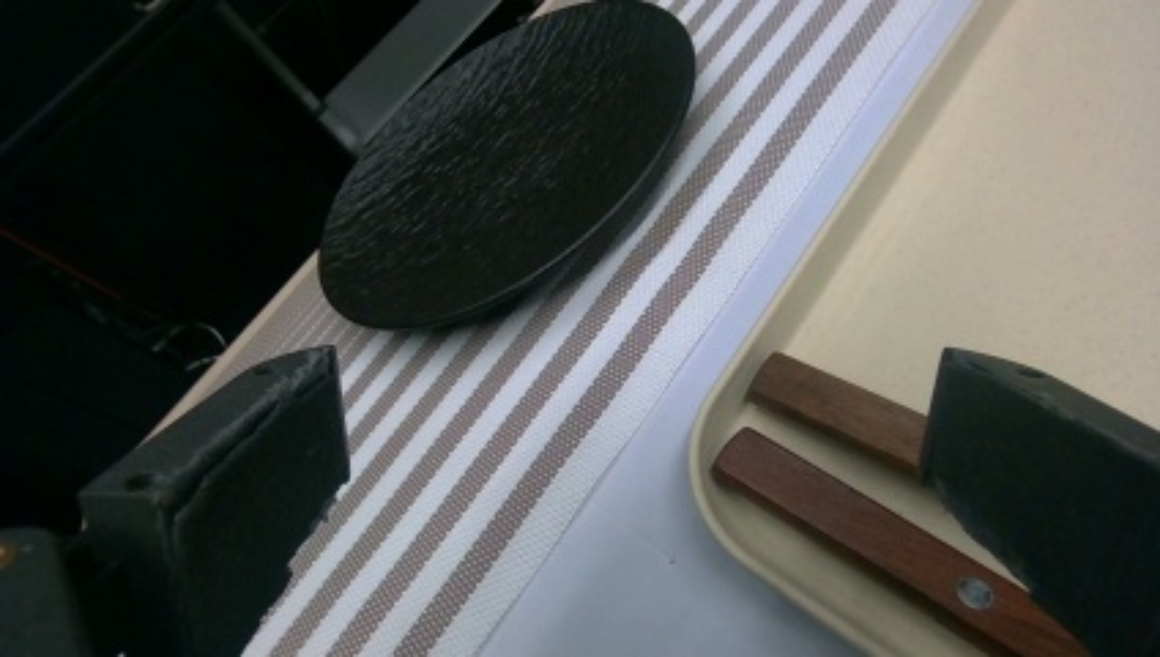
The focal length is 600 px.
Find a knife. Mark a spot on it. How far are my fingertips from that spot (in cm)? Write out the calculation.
Where the fingertips would meet: pixel (630, 368), depth ≈ 11.4 cm
Knife: pixel (876, 535), depth ≈ 13.0 cm
Forward = object depth - fingertip depth = 13.0 - 11.4 = 1.6 cm
Right of the fingertips ≈ 5.6 cm
Down from the fingertips ≈ 3.8 cm
Distance = sqrt(forward^2 + right^2 + down^2) = sqrt(1.6^2 + 5.6^2 + 3.8^2) = 7.0 cm
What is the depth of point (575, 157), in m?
0.269
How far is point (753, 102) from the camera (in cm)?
24.8
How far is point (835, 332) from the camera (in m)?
0.174
